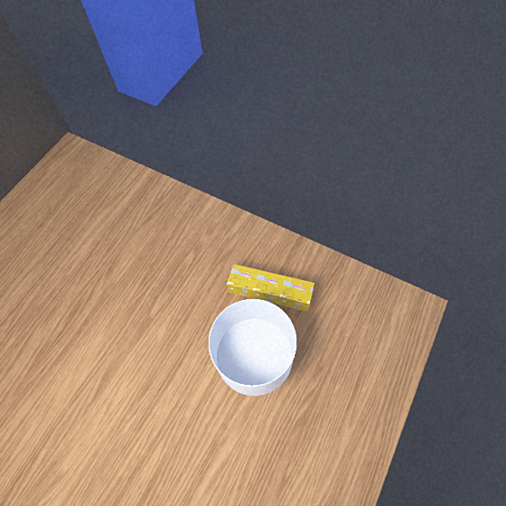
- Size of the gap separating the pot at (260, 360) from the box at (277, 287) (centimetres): 4.5
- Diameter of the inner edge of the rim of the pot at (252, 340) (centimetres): 17.0
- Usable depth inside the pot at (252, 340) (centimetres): 12.6
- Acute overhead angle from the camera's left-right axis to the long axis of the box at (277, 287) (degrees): 15
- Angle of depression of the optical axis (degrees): 63
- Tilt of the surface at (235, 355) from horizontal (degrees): 0
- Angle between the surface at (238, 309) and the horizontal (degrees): 90
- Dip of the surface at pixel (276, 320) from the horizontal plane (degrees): 89
